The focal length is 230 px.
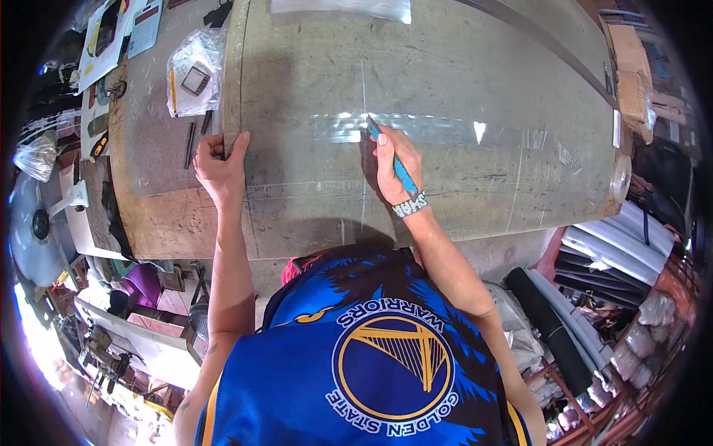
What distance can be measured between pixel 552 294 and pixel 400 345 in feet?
7.804

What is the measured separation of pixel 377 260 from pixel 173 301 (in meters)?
2.055

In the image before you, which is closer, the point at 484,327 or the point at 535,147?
the point at 484,327

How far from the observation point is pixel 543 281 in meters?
1.760

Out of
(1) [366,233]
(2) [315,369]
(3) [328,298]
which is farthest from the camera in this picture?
(1) [366,233]

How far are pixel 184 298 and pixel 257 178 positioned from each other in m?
1.823

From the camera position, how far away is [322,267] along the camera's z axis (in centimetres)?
37.2

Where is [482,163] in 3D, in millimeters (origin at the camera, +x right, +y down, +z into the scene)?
(265, -123, 434)

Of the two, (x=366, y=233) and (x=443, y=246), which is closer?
(x=443, y=246)

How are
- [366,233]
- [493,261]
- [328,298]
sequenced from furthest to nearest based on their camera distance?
[493,261]
[366,233]
[328,298]

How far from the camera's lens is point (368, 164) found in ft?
1.293

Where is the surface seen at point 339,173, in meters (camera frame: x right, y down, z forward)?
(-0.037, -0.081, 0.390)

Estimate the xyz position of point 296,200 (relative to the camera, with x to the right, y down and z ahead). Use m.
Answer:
(-0.114, -0.035, 0.395)

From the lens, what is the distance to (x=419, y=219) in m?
0.344

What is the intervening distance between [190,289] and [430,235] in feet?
6.414

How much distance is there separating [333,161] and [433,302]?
272 mm

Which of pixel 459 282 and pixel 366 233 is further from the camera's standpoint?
pixel 366 233

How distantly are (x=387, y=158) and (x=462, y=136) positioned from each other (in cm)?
20.7

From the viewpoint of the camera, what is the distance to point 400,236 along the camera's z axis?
1.529 feet

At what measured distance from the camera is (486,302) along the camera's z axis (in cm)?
30.8

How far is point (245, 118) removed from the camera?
321mm

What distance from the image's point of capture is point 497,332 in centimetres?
27.2

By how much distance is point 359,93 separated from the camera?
0.344 m
